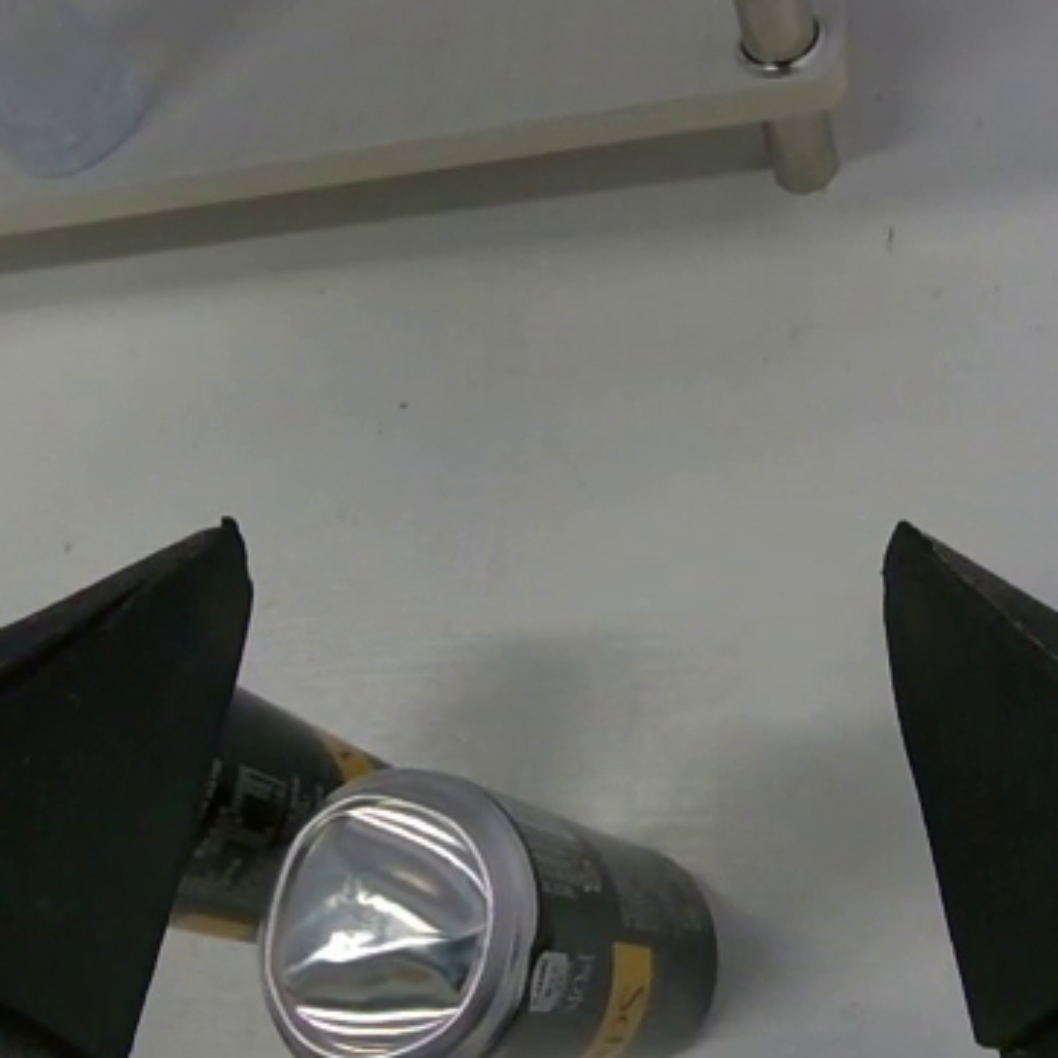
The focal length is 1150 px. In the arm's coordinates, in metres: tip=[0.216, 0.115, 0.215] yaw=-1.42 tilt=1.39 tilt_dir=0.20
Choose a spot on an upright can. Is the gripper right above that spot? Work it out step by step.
Upright can: at (397, 937)
Spot straight below the gripper: (811, 834)
Gap right in the image ≈ -0.053 m
Gap up in the image ≈ -0.038 m
Image right, in the arm's axes = (cos(yaw), sin(yaw)) = (cos(-1.42), sin(-1.42)) = (0.150, -0.989)
Image up, in the arm's axes = (-sin(yaw), cos(yaw)) = (0.989, 0.150)
Move = gap right × image right + gap up × image up = -0.053 × (0.150, -0.989) + (-0.038) × (0.989, 0.150) = (-0.046, 0.047) m
Target = tip + move = (0.216, 0.115) + (-0.046, 0.047) = (0.170, 0.162) m
Length of the move = √((-0.046)² + 0.047²) = 0.066 m
Lined up (within 0.02 m)? 0.066 ≥ 0.02, so no
